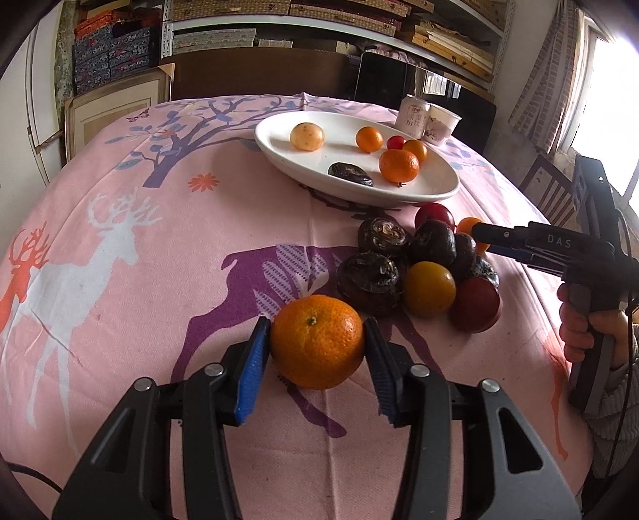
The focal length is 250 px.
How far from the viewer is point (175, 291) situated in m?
0.141

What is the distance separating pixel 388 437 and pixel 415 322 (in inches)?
3.15

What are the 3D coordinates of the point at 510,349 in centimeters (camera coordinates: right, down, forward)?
(15.8, 7.0, 14.5)

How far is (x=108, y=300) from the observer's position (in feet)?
0.403

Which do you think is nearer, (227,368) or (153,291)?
(227,368)

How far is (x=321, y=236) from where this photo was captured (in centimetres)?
19.4

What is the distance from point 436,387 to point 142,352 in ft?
0.483

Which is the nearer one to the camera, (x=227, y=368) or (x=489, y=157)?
(x=227, y=368)

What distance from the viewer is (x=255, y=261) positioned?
169mm

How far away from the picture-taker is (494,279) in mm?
169

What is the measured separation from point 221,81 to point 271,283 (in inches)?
44.69

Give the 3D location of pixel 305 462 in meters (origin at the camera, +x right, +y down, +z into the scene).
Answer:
(-0.005, 0.096, 0.091)

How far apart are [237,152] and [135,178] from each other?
12.9 cm

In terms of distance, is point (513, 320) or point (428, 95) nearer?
point (513, 320)

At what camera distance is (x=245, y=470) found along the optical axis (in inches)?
3.26

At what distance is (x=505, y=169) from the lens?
1.171m

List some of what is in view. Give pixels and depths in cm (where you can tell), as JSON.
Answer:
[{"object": "wooden chair", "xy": [546, 192]}, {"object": "large orange mandarin", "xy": [317, 341], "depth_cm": 9.6}, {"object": "white oval plate", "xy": [439, 188]}]

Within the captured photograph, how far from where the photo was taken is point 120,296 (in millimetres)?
127
